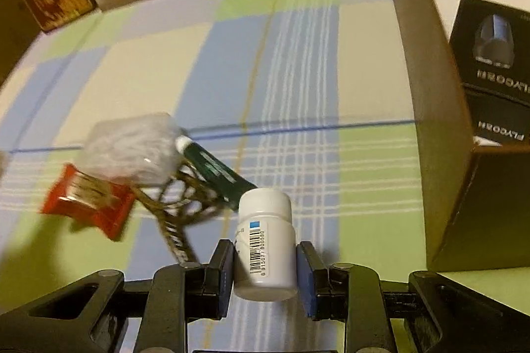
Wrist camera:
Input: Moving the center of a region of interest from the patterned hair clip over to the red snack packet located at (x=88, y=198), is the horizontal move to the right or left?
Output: left
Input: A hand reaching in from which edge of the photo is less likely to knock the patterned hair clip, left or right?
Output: right
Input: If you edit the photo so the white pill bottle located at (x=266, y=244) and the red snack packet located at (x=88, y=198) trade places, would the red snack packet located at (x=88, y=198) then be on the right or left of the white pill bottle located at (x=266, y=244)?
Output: right
